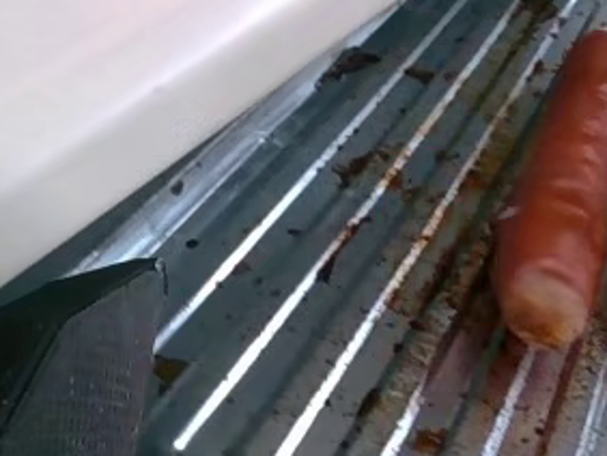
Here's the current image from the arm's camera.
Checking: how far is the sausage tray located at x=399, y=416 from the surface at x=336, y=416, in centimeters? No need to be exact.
about 1 centimeter

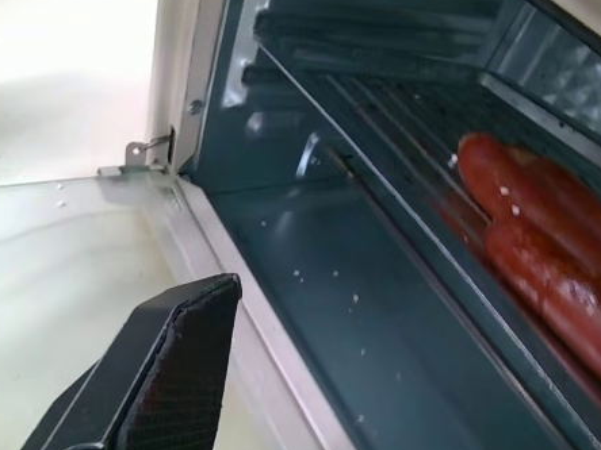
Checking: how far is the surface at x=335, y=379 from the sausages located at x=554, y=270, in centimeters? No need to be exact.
about 10 centimeters

